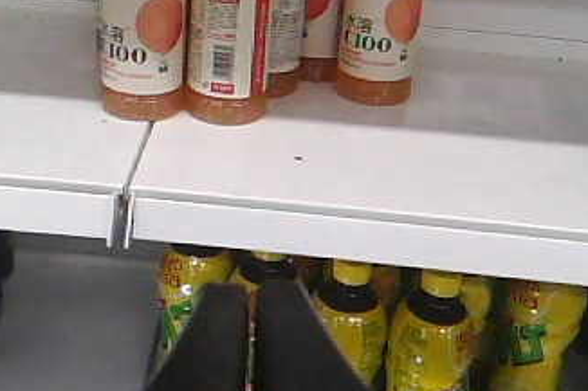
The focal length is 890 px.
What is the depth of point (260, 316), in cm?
10.5
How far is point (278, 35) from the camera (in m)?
0.70
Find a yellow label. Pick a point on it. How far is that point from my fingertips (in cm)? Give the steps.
Where the fingertips would meet: at (246, 348), depth ≈ 12.0 cm
Yellow label: at (428, 355), depth ≈ 69.1 cm
Ahead = object depth − fingertip depth = 69.1 − 12.0 = 57.1 cm
Right of the fingertips ≈ 14.1 cm
Down from the fingertips ≈ 14.8 cm
Distance = √(ahead² + right² + down²) = √(57.1² + 14.1² + 14.8²) = 60.6 cm
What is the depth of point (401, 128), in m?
0.70
